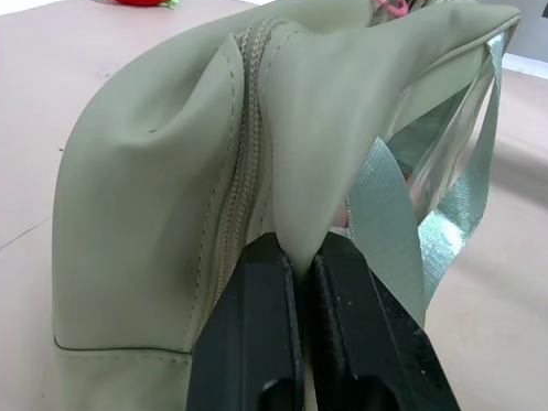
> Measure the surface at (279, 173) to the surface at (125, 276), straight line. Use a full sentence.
The surface at (279, 173) and the surface at (125, 276) are 5.1 cm apart.
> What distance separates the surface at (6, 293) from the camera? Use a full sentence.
From the look of it, the surface at (6, 293) is 22.1 cm from the camera.
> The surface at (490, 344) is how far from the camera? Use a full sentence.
The distance between the lens and the surface at (490, 344) is 24.4 cm.
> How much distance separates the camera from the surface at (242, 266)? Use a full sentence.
The camera sees the surface at (242, 266) at a depth of 7.4 cm.
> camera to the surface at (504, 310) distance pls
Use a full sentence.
The scene depth at the surface at (504, 310) is 26.6 cm.
